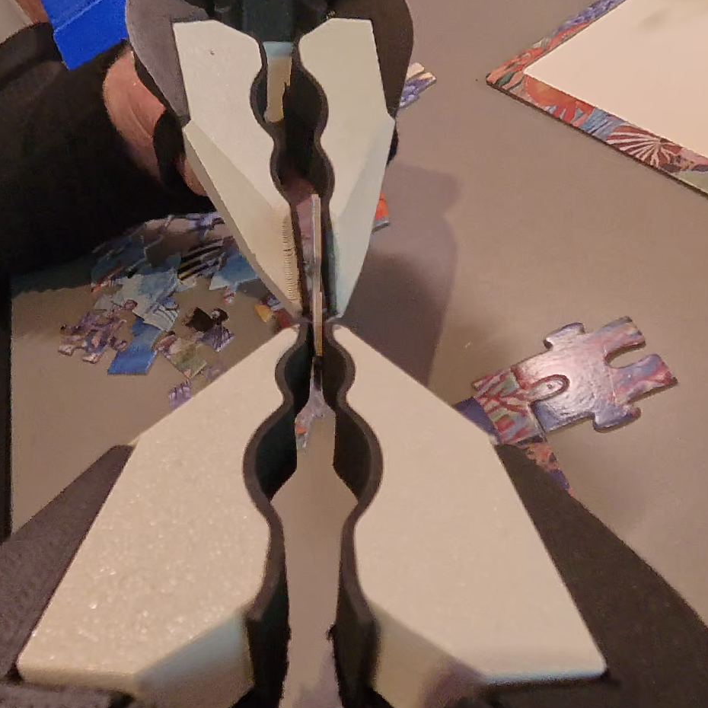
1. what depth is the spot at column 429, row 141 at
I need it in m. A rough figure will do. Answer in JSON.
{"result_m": 0.37}
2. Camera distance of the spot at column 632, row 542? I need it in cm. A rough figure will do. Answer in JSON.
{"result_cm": 19}
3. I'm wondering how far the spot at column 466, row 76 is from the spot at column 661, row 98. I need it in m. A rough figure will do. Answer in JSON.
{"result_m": 0.13}
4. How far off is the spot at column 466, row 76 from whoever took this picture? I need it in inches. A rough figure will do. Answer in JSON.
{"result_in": 16}
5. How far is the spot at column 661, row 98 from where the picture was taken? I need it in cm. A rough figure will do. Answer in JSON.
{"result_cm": 31}
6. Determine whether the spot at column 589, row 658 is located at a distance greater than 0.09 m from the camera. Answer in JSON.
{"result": false}
